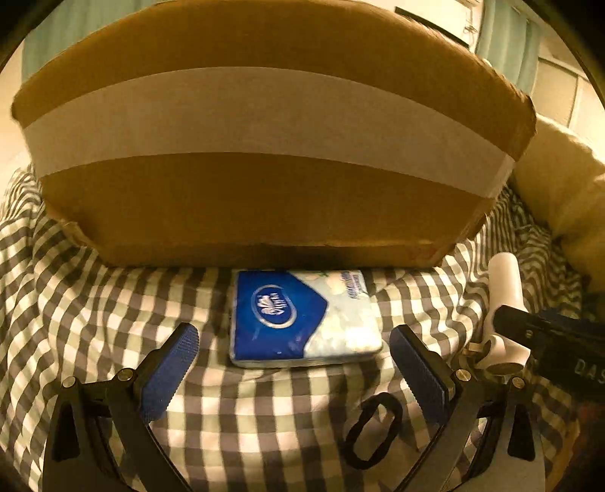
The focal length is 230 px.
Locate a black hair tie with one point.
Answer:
(373,432)

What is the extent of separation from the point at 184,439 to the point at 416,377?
0.391 feet

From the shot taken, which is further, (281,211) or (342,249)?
(342,249)

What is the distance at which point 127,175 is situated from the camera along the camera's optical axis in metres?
0.086

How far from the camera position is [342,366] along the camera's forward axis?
12.4cm

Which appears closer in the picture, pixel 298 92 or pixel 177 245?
pixel 298 92

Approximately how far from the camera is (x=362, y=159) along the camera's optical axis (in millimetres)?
93

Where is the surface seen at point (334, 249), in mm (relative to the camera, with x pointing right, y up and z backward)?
(24, 6, -142)

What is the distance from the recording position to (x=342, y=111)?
0.246 ft

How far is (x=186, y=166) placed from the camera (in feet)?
0.291

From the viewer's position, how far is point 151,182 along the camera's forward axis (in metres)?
0.092

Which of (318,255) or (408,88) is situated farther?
(318,255)

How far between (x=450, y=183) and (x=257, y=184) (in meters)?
0.103

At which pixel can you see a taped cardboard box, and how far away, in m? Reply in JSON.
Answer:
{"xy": [265, 144], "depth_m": 0.084}

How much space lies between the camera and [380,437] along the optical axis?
101 mm

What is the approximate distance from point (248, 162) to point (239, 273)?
0.066 m

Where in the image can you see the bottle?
(505, 282)

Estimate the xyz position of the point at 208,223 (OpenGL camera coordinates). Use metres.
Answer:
(-0.047, 0.019, -0.119)

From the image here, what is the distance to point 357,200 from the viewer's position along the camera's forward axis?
0.367 feet

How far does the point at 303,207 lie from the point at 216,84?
0.071 meters
